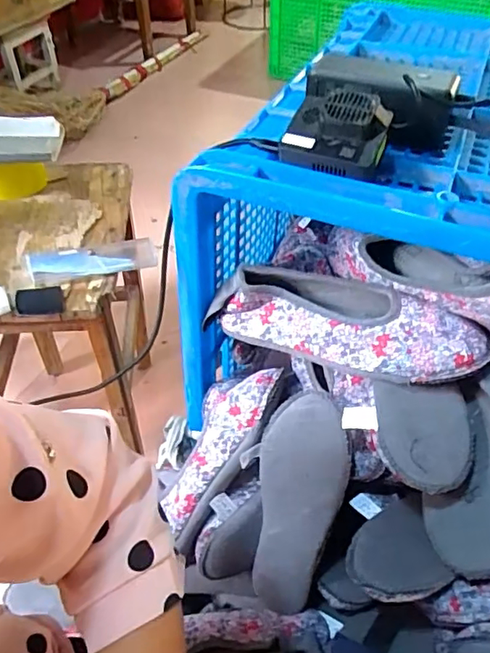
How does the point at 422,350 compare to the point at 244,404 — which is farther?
the point at 244,404

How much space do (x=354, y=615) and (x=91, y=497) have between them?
0.437m

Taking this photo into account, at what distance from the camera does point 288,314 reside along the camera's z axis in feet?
1.747

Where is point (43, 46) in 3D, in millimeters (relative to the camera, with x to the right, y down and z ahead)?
(-731, -1018, 2040)

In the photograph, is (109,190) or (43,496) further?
(109,190)

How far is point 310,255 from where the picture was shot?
0.606 metres

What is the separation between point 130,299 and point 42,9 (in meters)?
1.428

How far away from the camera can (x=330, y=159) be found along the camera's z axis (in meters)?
0.423

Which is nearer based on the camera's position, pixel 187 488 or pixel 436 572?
pixel 436 572

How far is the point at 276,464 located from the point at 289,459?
1.6 cm

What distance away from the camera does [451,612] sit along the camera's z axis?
1.582 feet

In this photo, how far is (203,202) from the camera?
47.0cm

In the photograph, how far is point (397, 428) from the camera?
47.2 cm

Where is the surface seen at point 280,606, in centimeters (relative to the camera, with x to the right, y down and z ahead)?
(4.1, 31.8, 60.3)

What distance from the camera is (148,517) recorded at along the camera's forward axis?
32.8 centimetres

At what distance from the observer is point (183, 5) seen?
7.810ft

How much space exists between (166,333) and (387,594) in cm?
81.7

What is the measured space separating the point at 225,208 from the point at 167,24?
2335 mm

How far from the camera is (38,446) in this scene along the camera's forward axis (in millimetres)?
271

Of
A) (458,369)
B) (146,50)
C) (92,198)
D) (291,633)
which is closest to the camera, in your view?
(458,369)

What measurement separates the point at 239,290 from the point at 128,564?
0.941ft

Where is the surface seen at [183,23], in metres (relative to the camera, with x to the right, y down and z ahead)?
(-0.274, -1.356, 2.522)

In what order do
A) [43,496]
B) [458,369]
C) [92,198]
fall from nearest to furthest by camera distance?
[43,496]
[458,369]
[92,198]
